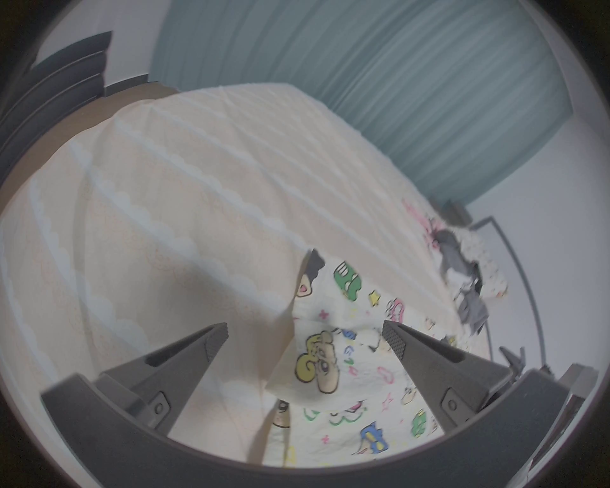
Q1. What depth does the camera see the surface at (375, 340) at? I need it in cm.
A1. 13.8 cm

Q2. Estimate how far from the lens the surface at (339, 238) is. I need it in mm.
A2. 232 mm

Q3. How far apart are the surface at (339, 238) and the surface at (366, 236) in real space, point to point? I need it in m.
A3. 0.073 m

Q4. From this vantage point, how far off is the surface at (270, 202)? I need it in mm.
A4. 195 mm

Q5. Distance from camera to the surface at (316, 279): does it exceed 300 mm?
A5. no

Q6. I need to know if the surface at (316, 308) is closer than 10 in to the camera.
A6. yes

